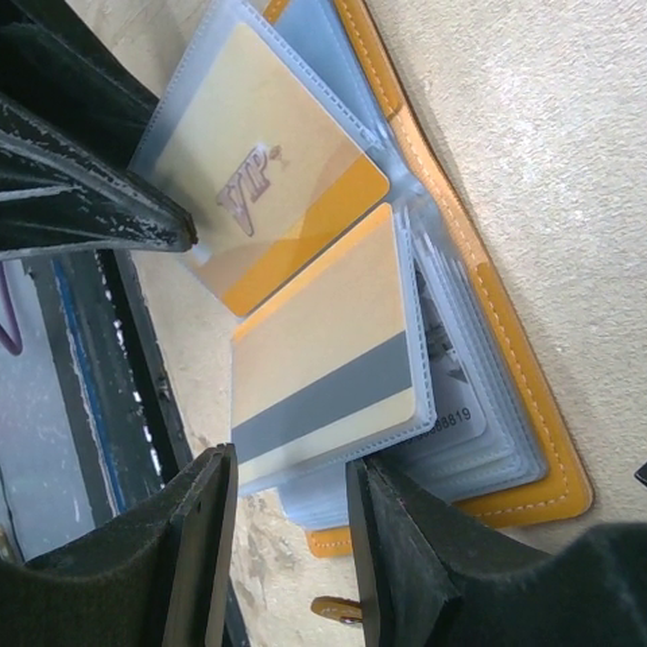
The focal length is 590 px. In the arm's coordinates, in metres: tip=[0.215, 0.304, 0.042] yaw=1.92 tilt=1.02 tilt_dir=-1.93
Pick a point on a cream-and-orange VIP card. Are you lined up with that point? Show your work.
Cream-and-orange VIP card: pixel (255, 161)
Where the gripper would land, going straight down: (305, 431)
Gap right in the picture ≈ -0.027 m
Gap up in the picture ≈ 0.068 m
Picture right, in the arm's axes = (cos(yaw), sin(yaw)) = (cos(1.92), sin(1.92)) = (-0.342, 0.940)
Picture up, in the arm's axes = (-sin(yaw), cos(yaw)) = (-0.940, -0.342)
Move = gap right × picture right + gap up × picture up = -0.027 × (-0.342, 0.940) + 0.068 × (-0.940, -0.342) = (-0.055, -0.049) m
Goal = tip + move = (0.215, 0.304) + (-0.055, -0.049) = (0.160, 0.255) m
Distance to move = √((-0.055)² + (-0.049)²) = 0.074 m
Lined up (within 0.02 m)? 0.074 ≥ 0.02, so no
